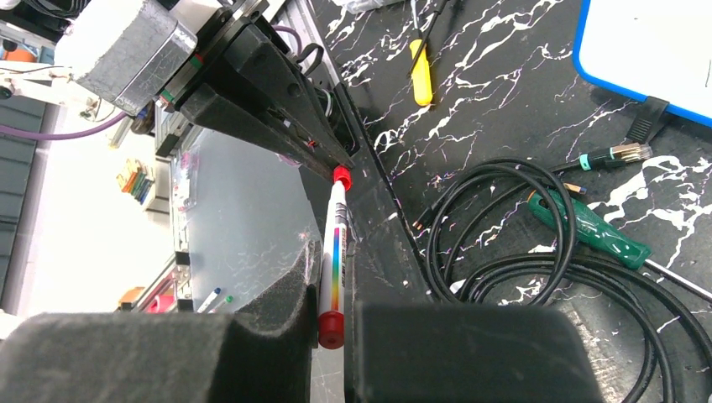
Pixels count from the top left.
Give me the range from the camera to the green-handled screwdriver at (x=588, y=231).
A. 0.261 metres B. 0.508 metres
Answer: A.
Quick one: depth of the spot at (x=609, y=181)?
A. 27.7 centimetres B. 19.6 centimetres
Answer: A.
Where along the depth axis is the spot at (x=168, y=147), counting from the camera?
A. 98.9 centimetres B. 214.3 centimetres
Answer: A.
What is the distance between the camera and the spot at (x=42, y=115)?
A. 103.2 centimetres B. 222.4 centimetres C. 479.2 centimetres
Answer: B.
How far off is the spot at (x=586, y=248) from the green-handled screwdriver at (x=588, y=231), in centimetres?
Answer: 2.2 centimetres
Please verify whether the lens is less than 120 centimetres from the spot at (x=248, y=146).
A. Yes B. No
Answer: A.
